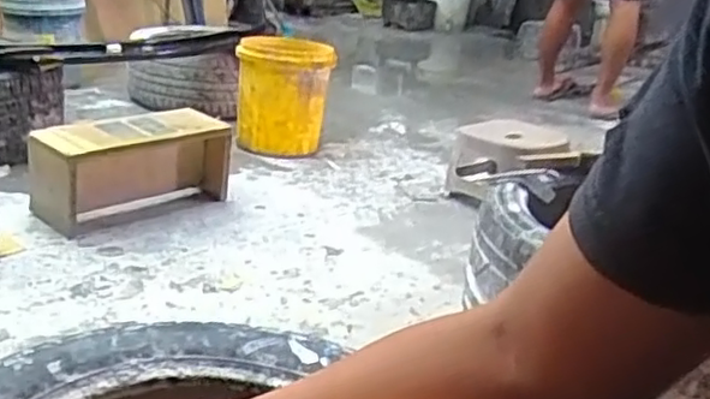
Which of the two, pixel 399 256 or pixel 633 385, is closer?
pixel 633 385

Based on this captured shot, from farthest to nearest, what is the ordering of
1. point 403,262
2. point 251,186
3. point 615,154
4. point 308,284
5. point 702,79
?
point 251,186 > point 403,262 > point 308,284 > point 615,154 > point 702,79

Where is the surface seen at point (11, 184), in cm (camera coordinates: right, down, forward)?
(-83.9, -3.7, 176.4)

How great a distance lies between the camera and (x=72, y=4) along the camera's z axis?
270.3 cm

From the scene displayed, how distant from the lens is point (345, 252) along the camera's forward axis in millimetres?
1650

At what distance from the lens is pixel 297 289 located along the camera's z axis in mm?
1465

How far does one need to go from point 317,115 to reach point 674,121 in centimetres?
199.8

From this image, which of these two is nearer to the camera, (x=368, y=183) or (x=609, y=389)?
(x=609, y=389)

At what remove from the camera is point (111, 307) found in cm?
130.3

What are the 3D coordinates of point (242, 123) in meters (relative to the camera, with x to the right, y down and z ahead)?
(-0.327, -0.221, 2.171)

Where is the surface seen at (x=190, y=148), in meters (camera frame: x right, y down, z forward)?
(-0.377, -0.117, 1.707)

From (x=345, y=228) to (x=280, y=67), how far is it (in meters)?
0.579

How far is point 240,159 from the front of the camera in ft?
6.949

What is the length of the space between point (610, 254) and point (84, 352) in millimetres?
609

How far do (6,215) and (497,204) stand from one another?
3.506ft

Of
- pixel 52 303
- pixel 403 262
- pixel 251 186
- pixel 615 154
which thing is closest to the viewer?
pixel 615 154

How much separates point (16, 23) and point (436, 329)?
254.9 cm

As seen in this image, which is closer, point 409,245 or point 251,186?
point 409,245

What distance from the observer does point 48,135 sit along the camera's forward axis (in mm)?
1543

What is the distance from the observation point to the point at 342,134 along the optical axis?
2.603 meters

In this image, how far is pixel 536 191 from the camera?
4.600 ft

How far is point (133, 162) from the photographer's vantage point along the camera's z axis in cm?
162.9

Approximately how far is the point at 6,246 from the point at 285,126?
0.965 meters
